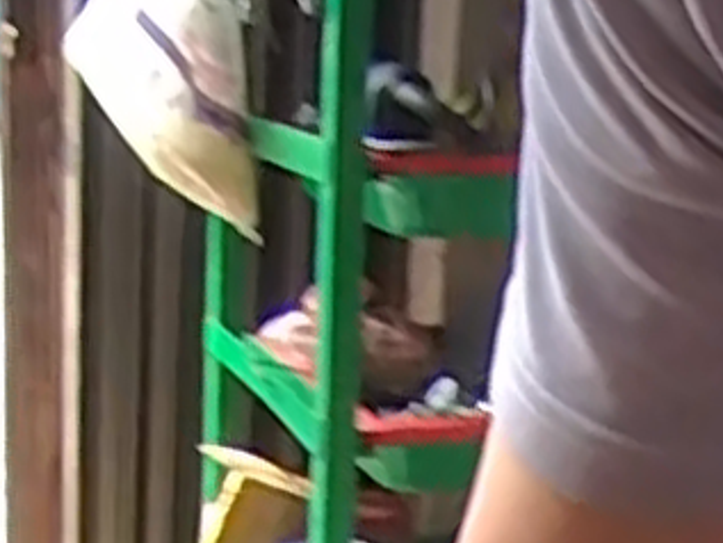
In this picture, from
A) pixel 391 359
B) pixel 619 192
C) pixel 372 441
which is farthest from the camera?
pixel 391 359

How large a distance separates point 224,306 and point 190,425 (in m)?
0.144

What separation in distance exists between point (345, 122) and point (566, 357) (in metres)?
0.670

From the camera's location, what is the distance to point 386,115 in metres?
1.077

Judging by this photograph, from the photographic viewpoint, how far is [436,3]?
1.390 m

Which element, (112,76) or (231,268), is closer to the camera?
(112,76)

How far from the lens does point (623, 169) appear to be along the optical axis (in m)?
0.327

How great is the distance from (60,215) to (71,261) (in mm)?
43

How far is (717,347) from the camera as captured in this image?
335mm

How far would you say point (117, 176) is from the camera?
1388mm

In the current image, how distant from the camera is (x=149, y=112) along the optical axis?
3.870ft

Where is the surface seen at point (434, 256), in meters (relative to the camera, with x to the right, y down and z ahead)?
(0.067, -0.014, 1.432)

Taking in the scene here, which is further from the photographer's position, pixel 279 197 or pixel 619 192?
pixel 279 197

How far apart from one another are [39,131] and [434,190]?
16.66 inches

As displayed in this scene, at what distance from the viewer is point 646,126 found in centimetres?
31.8

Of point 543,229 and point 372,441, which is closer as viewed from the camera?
point 543,229

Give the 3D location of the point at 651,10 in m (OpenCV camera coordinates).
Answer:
(0.056, -0.050, 0.302)

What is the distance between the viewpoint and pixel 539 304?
36.0 cm

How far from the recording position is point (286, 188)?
1.394 metres

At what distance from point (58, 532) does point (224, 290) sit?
0.304m

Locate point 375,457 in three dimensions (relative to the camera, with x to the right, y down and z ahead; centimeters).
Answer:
(1.0, 13.3, 110.8)

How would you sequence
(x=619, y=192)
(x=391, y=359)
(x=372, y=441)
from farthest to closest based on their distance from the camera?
(x=391, y=359)
(x=372, y=441)
(x=619, y=192)

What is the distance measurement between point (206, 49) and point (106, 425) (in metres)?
0.428
